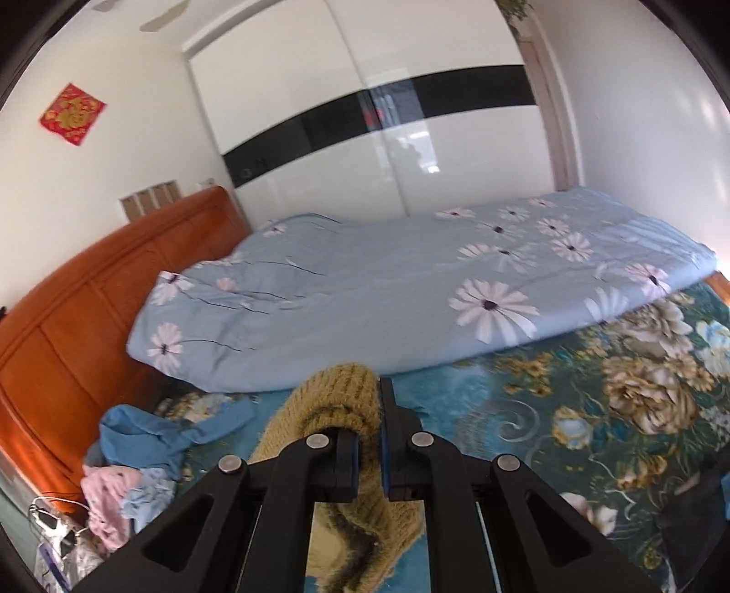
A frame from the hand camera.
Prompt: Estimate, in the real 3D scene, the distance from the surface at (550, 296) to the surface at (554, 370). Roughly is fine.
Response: 18 cm

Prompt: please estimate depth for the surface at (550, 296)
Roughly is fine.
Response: 53 cm

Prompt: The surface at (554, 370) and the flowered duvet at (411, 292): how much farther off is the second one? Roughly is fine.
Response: 31 cm

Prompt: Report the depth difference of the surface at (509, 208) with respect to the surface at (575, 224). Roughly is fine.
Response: 35 cm

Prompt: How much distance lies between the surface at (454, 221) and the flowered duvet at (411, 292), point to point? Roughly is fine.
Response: 63 cm

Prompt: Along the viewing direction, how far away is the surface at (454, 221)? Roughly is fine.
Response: 118 cm

